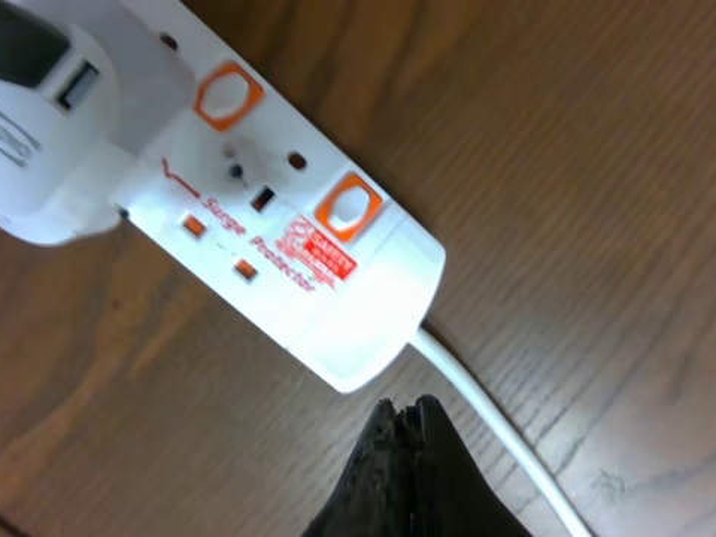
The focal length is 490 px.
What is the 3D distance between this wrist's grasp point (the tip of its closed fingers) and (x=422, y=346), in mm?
97

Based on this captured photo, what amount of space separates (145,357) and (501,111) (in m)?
0.172

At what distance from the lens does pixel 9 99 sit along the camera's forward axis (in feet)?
0.421

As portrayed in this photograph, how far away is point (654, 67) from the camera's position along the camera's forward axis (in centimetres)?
18.2

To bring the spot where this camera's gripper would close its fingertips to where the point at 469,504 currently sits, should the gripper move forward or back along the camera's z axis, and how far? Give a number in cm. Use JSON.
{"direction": "back", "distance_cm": 3.7}

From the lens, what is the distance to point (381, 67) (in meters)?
0.183

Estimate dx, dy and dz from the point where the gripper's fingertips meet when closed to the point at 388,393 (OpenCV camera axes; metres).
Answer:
(0.006, 0.018, 0.108)

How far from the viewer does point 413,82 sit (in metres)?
0.184

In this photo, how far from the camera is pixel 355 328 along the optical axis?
172 mm

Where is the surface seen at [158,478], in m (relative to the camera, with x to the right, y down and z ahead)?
(-0.083, 0.088, 0.209)

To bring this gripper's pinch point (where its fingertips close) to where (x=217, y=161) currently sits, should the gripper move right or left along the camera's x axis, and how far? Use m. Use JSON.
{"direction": "left", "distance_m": 0.053}

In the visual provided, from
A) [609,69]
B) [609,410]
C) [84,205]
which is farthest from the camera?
[609,410]

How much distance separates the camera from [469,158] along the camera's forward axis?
0.618 feet

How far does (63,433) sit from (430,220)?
0.173 metres

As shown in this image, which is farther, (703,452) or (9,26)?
(703,452)

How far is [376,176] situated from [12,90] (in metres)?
0.113

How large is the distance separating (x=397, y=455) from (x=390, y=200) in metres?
0.114

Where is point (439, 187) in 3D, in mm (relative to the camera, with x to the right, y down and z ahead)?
(33, -32, 190)

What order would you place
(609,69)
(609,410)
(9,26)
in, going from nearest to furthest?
(9,26), (609,69), (609,410)

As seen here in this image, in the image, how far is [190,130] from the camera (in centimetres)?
16.3

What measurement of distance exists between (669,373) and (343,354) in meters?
0.145

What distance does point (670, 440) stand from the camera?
208 millimetres

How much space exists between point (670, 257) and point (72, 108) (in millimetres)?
219

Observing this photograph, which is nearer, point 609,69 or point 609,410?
point 609,69

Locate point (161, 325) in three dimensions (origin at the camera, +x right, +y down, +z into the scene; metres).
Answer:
(-0.077, 0.023, 0.198)

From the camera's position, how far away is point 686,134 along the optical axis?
7.34 inches

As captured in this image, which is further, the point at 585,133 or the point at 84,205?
the point at 585,133
